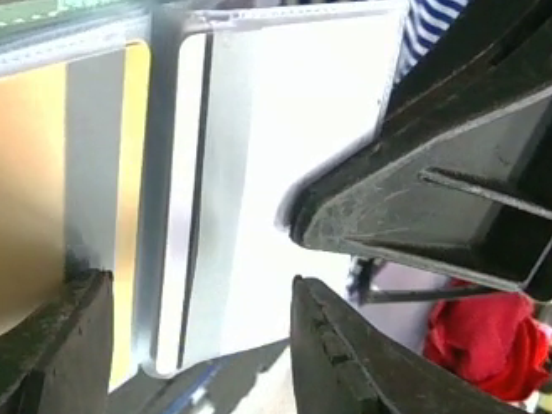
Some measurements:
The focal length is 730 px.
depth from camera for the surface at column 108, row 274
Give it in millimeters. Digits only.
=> 138
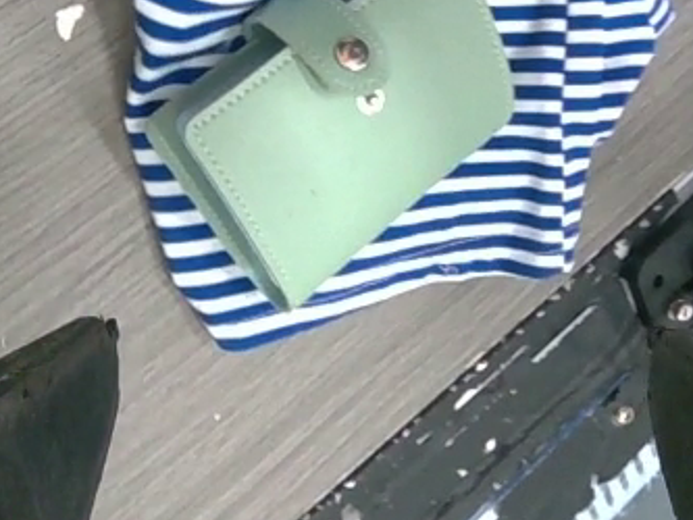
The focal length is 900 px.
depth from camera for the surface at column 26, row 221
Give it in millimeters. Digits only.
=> 259
